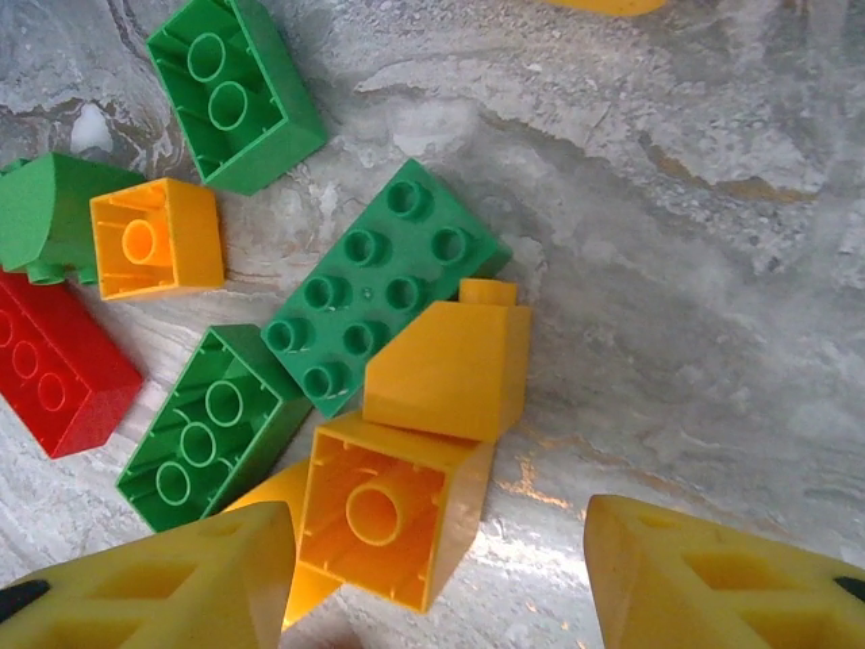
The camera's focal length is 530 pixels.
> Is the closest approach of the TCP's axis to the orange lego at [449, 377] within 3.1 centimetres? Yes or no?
Yes
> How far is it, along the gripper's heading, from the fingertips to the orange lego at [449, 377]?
2.8 centimetres
